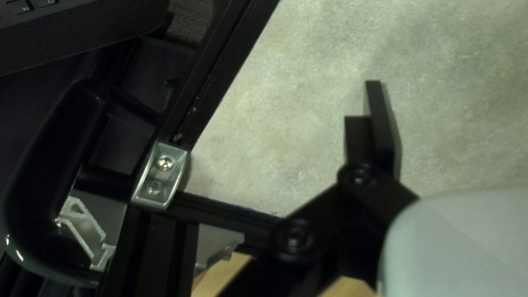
1. If the robot turns its camera a little to the left, does the metal bracket @ (159, 179) move toward the middle of the view?
yes
2. If a crop mistakenly cut the metal bracket @ (159, 179) out of the photo, which half was removed, left or right?
left
